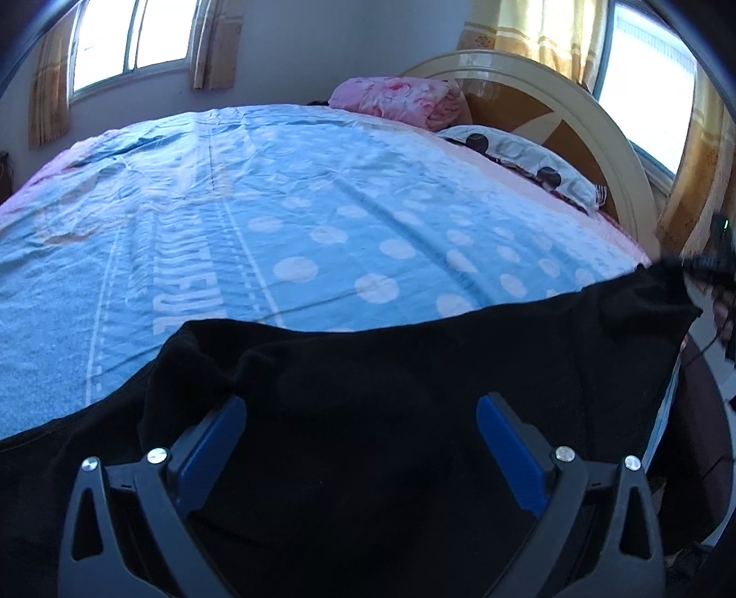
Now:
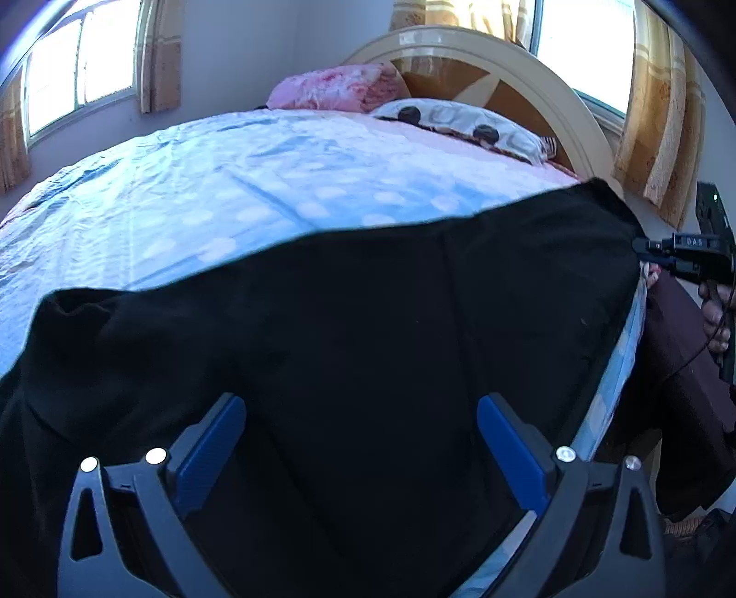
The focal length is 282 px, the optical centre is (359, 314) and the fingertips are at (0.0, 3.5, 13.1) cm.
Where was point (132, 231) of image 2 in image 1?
[239, 232]
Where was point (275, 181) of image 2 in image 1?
[401, 210]
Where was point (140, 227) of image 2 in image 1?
[250, 230]
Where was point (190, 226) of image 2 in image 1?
[325, 246]
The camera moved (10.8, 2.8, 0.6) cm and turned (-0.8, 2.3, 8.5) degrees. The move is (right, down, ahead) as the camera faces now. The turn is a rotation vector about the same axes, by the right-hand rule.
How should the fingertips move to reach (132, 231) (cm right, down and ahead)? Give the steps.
In image 1: (239, 232)
Lens distortion: too large to triangulate
Depth by eye: about 20.2 cm
Right of the camera: about -22.5 cm
Down from the camera: about -8.2 cm
From the fingertips = (right, down, depth) - fingertips = (-22.5, -8.2, 20.2) - (0.0, 3.5, 13.1) = (-22.5, -11.7, 7.1) cm
Would the fingertips close on that exact spot? no
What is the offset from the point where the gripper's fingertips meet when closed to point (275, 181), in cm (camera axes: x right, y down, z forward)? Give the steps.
In image 1: (401, 210)
Lens distortion: too large to triangulate
Depth by eye: about 28.1 cm
Right of the camera: about -9.5 cm
Down from the camera: about -14.9 cm
From the fingertips = (right, down, depth) - fingertips = (-9.5, -14.9, 28.1) - (0.0, 3.5, 13.1) = (-9.5, -18.4, 15.0) cm
Would the fingertips close on that exact spot? no
